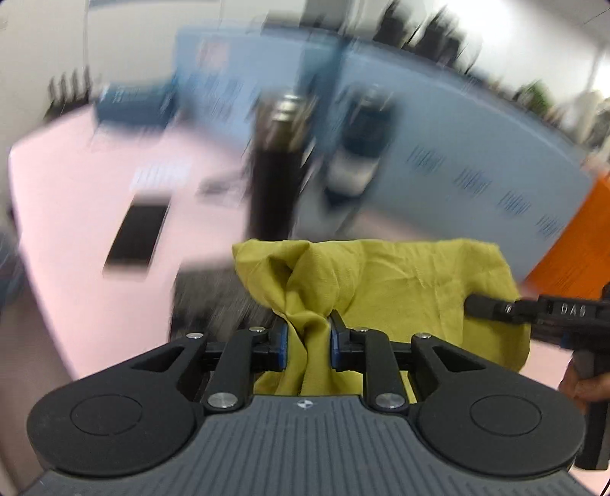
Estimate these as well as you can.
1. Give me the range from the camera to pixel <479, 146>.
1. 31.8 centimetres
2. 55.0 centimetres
1. 31.8 centimetres
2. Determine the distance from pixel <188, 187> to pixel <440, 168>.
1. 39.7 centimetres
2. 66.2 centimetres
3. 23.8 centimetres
1. 39.7 centimetres
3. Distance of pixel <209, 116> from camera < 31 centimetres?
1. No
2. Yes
1. No
